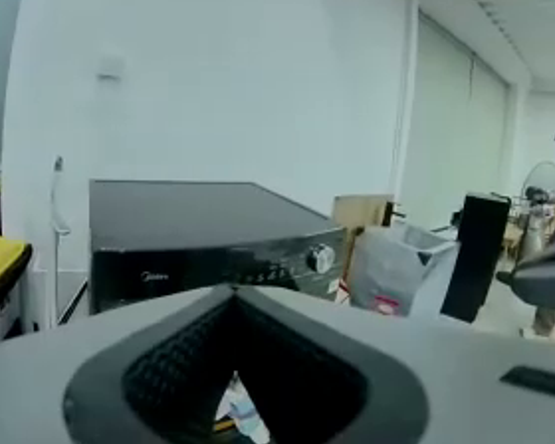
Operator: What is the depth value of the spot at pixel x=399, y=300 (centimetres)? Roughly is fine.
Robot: 180 centimetres
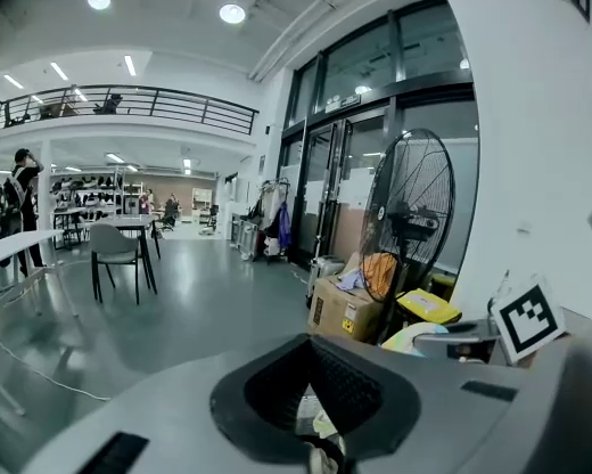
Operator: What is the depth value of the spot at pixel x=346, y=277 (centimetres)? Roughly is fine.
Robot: 137 centimetres
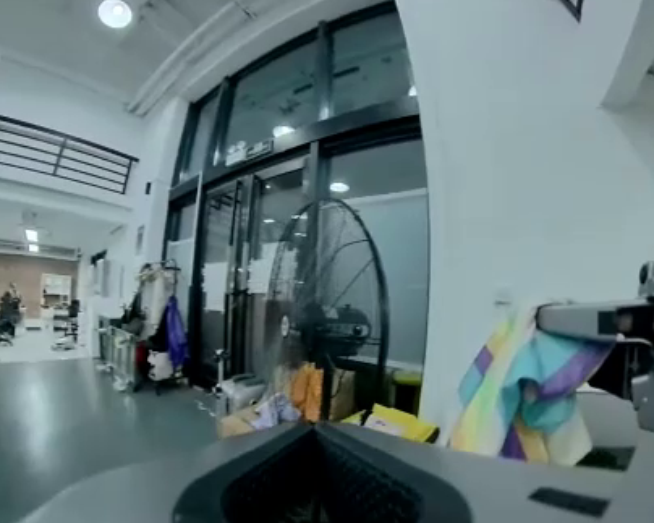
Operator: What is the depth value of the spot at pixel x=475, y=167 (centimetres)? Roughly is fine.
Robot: 126 centimetres
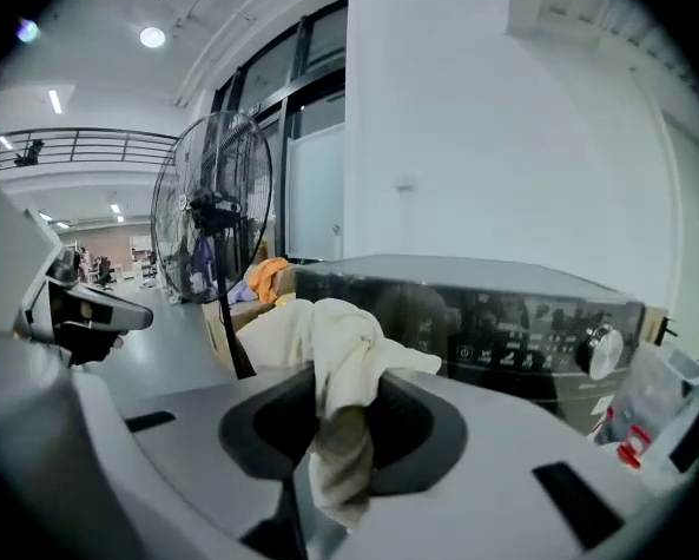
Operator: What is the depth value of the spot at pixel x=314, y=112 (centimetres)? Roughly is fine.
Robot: 147 centimetres
